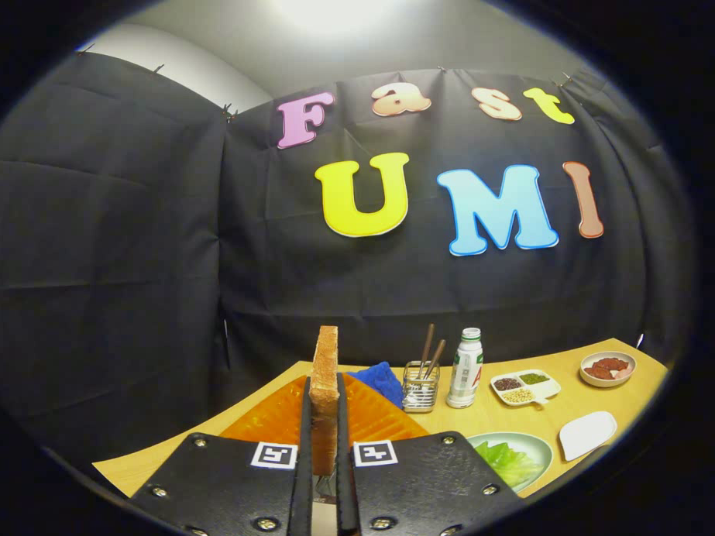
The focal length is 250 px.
Q1. Can you see the white bottle? Yes or no?
A1. yes

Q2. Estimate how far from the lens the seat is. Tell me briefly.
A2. No seat in view, so I can't say.

Q3. Pixel (437, 196) and pixel (334, 94): which one is nearer to the camera? Tell me briefly.
A3. That's pixel (437, 196).

